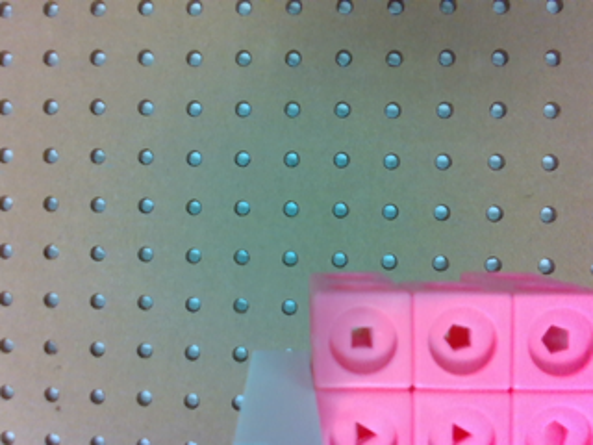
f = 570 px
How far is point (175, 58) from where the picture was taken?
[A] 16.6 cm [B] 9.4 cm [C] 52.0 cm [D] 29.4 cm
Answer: [D]
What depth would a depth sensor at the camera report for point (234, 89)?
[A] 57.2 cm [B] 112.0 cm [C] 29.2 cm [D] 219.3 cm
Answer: [C]
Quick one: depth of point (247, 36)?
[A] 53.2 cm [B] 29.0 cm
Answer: [B]
